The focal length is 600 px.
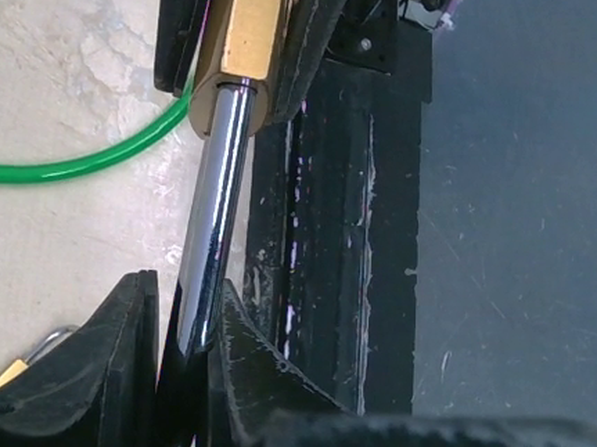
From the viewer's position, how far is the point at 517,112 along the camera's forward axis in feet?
1.906

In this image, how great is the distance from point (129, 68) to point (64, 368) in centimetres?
34.0

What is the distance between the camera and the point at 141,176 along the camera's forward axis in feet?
1.257

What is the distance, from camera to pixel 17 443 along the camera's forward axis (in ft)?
0.132

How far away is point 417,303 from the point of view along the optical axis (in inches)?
19.16

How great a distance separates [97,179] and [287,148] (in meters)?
0.148

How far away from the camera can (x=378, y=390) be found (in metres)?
0.456

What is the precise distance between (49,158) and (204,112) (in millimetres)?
283

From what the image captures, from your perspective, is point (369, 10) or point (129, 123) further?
point (369, 10)

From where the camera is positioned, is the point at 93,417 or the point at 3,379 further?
the point at 3,379

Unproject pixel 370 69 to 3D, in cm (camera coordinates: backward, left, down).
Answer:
(-49.1, -5.7, -12.5)

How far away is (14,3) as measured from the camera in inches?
13.74

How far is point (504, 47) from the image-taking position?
585 millimetres

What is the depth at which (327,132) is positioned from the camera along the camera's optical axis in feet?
1.522

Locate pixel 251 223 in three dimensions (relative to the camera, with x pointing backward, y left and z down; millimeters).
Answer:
(-425, 34, 0)

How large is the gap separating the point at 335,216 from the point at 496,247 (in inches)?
6.51

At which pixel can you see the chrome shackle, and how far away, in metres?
[214,227], 0.105 metres
